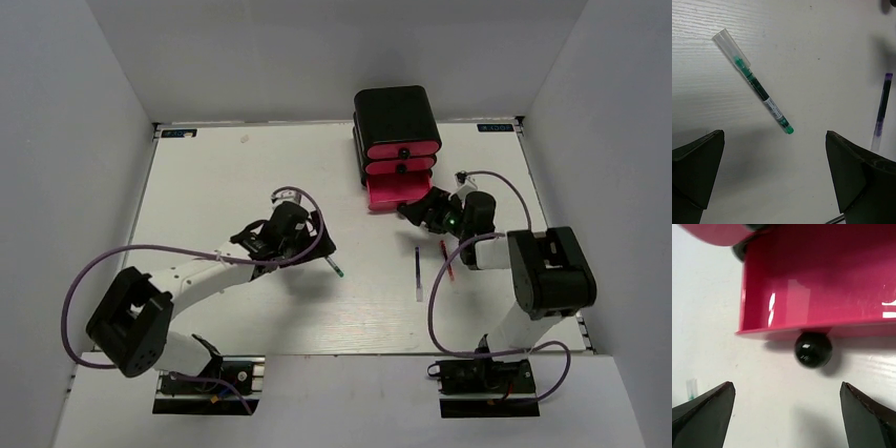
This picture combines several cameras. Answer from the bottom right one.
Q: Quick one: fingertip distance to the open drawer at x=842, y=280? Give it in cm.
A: 10.6
